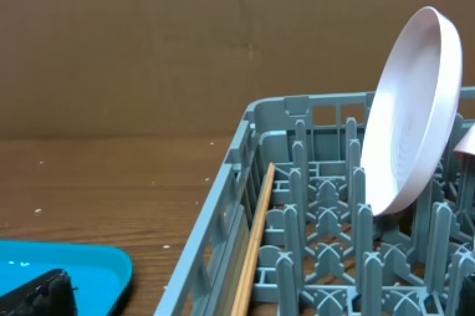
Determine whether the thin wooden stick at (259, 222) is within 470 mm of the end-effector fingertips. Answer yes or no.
Yes.

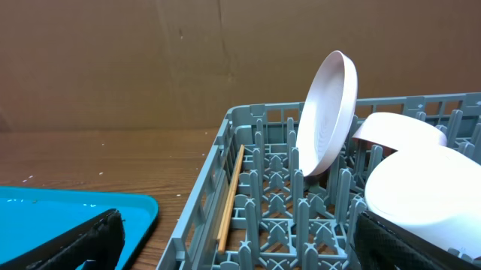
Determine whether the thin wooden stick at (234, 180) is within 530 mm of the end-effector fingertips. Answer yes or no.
Yes.

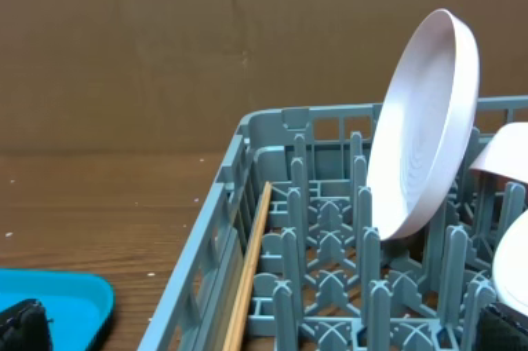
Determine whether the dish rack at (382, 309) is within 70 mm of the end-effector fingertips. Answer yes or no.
No.

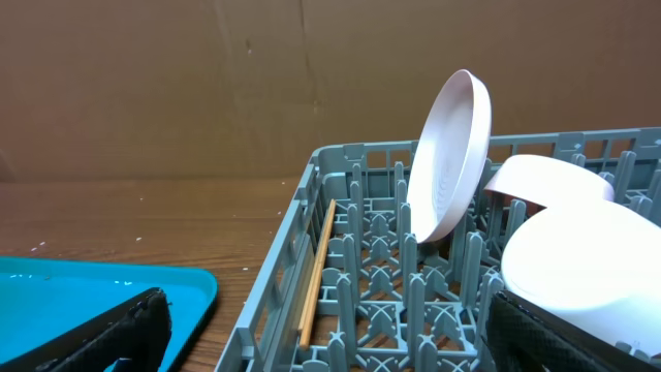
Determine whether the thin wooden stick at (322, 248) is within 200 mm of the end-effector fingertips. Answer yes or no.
No.

